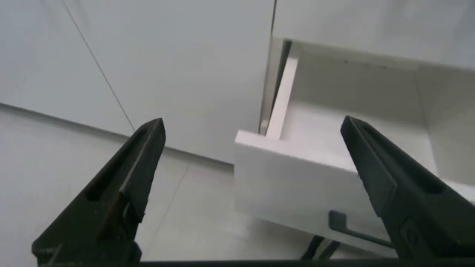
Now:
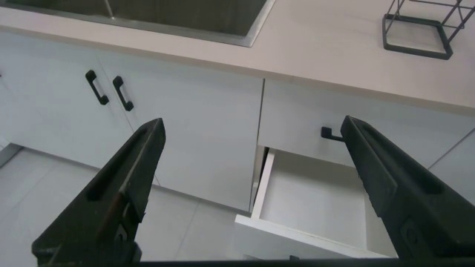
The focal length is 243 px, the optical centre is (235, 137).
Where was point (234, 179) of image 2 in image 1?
[234, 115]
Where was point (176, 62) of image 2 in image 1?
out of view
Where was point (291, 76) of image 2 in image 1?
out of view
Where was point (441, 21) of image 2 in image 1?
out of view
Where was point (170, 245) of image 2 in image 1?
[151, 213]
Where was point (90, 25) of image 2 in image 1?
out of view
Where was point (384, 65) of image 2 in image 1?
out of view
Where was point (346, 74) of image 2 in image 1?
out of view
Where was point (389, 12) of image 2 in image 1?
out of view
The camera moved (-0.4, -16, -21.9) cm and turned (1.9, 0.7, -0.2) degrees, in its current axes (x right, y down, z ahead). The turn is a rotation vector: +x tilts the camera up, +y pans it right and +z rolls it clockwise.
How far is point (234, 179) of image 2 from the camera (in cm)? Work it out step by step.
Same point in image 1: (234, 115)
Lens distortion: small
Corrected for the turn = (234, 115) rotated by (-1.9, -0.7, 0.2) degrees = (231, 123)
Shift in y = 123 - 179 = -56 px
Pixels from centre = 123 - 137 = -14 px
Depth = (focal length * move down - pixels from centre * move ahead) / shift = (243 * (-16) - (-14) * (-21.9)) / (-56) = (-3888 - 306.6) / (-56) = -4194.6 / (-56) = 74.9 cm
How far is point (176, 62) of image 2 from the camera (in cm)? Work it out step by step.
Same point in image 1: out of view, so can't triangulate
Depth by eye ≈ 46.1 cm
